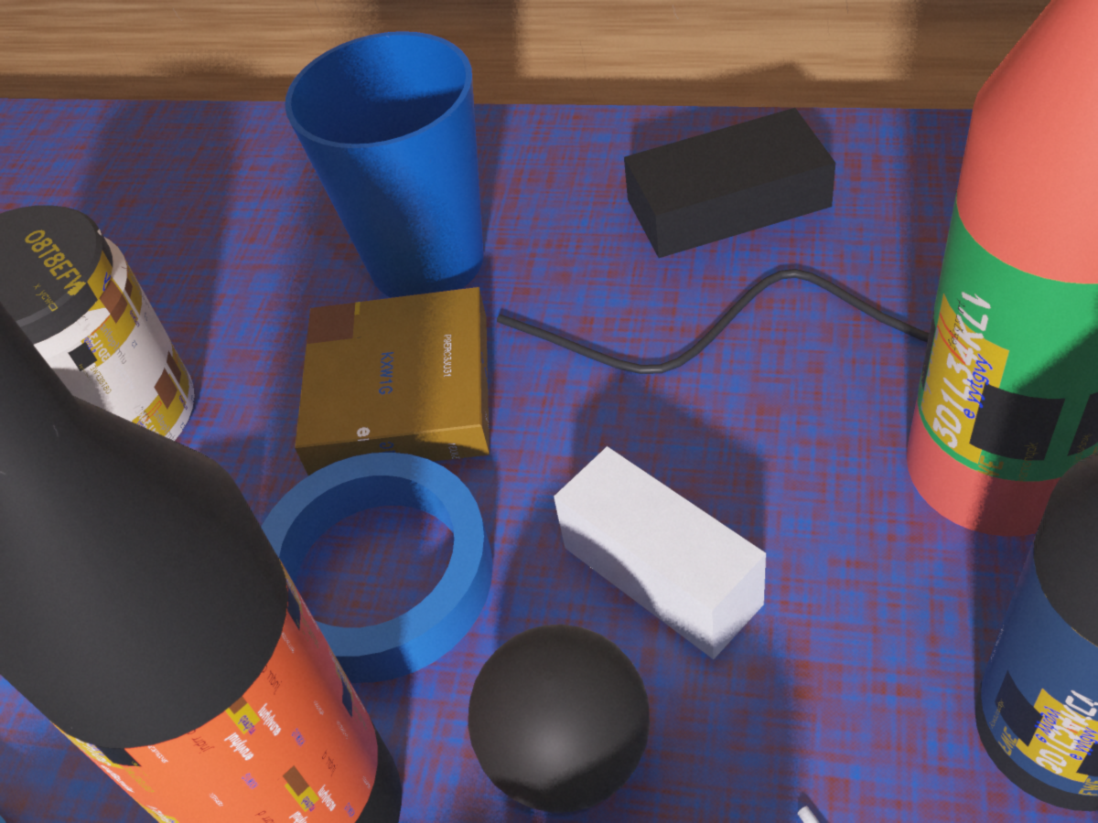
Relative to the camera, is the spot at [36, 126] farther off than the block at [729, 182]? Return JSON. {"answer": true}
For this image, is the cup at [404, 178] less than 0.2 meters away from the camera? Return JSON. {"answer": false}
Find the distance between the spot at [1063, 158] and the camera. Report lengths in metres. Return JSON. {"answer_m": 0.347}
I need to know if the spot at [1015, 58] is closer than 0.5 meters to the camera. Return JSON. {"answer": true}
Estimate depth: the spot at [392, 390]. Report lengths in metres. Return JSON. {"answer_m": 0.551}
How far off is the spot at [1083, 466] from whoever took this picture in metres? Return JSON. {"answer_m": 0.344}
